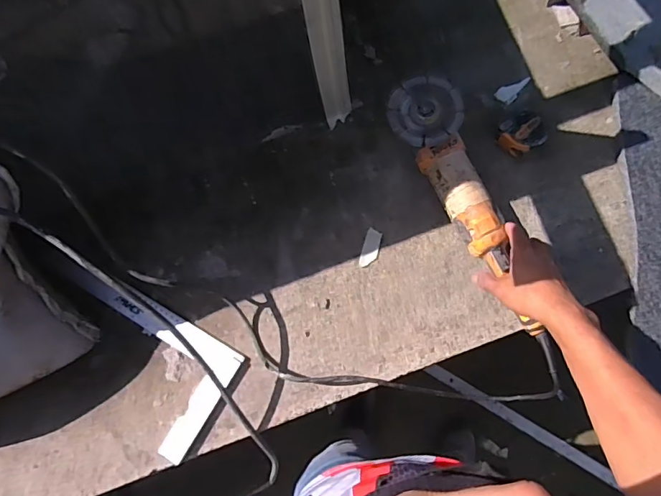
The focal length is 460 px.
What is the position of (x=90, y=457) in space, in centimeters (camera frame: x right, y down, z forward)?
(-34.6, 30.4, 70.0)

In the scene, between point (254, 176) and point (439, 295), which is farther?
point (254, 176)

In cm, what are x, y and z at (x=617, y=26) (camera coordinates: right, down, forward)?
(46.3, -35.8, 70.4)

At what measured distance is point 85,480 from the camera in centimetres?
69.8

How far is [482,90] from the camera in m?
0.748

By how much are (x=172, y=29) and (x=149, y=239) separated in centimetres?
39.8

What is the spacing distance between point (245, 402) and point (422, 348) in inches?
10.61

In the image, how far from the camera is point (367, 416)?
52.79 inches

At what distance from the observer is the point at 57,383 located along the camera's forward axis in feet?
2.324

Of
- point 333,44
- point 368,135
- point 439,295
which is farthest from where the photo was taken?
point 368,135

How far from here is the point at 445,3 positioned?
81.8cm

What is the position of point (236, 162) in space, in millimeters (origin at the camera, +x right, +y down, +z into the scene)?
(-152, -140, 767)

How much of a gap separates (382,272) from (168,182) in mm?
369

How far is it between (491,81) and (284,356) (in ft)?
1.839

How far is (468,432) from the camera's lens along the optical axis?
1.355 meters

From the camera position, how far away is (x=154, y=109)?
0.752 m

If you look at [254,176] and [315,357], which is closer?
[315,357]

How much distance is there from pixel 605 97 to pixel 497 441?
103.7cm

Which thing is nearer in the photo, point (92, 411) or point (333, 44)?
point (333, 44)

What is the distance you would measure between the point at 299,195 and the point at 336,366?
0.273 m

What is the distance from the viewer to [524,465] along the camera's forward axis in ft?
4.266

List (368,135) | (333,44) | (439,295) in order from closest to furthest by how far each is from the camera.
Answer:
(333,44) → (439,295) → (368,135)

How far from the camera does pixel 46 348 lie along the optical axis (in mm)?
667
